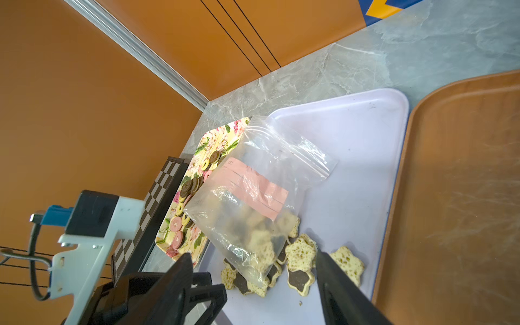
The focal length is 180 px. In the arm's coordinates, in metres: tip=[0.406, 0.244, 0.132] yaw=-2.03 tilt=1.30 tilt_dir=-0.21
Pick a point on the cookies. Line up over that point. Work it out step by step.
Cookies: pixel (301, 253)
Where the gripper would land: (341, 292)
Gap right in the image ≈ -0.025 m
Gap up in the image ≈ 0.031 m
Image right, in the arm's axes = (cos(yaw), sin(yaw)) = (cos(-2.03), sin(-2.03)) = (-0.443, -0.896)
Image up, in the arm's axes = (-sin(yaw), cos(yaw)) = (0.896, -0.443)
Move = gap right * image right + gap up * image up = -0.025 * (-0.443, -0.896) + 0.031 * (0.896, -0.443) = (0.039, 0.009) m
Target = tip + move = (0.406, 0.244) + (0.039, 0.009) = (0.445, 0.253) m
Distance to move = sqrt(0.039^2 + 0.009^2) = 0.040 m
Lined up to begin with (within 0.02 m)? 0.040 >= 0.02, so no
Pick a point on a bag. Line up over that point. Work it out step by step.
Bag: pixel (253, 197)
Where the gripper would land: (341, 292)
Gap right in the image ≈ -0.052 m
Gap up in the image ≈ 0.083 m
Image right, in the arm's axes = (cos(yaw), sin(yaw)) = (cos(-2.03), sin(-2.03)) = (-0.443, -0.896)
Image up, in the arm's axes = (-sin(yaw), cos(yaw)) = (0.896, -0.443)
Move = gap right * image right + gap up * image up = -0.052 * (-0.443, -0.896) + 0.083 * (0.896, -0.443) = (0.097, 0.010) m
Target = tip + move = (0.406, 0.244) + (0.097, 0.010) = (0.503, 0.254) m
Distance to move = sqrt(0.097^2 + 0.010^2) = 0.098 m
Lined up to begin with (within 0.02 m)? 0.098 >= 0.02, so no
